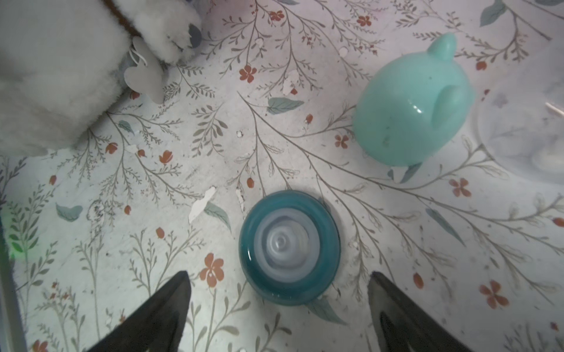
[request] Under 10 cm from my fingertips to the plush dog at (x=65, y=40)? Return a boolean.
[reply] false
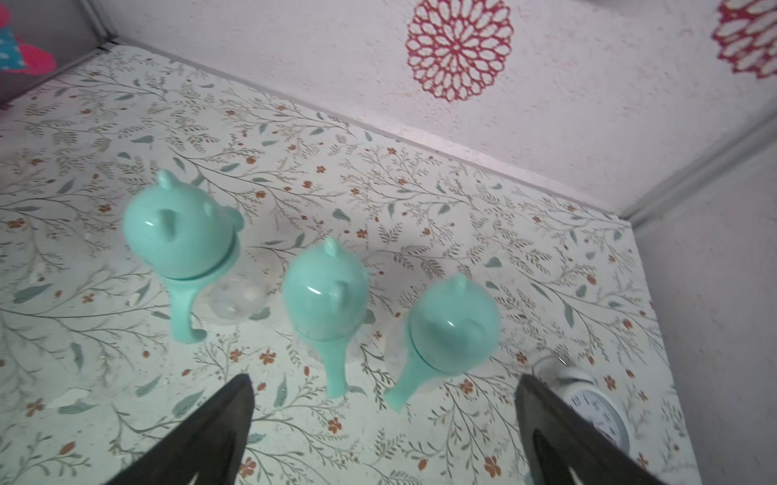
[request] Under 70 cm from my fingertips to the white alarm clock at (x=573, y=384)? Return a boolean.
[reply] true
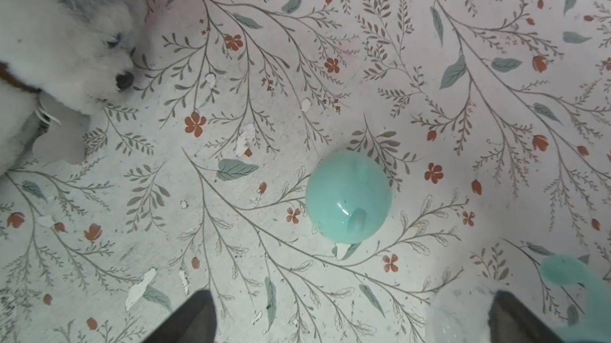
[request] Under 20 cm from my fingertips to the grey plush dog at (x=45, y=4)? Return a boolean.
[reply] false
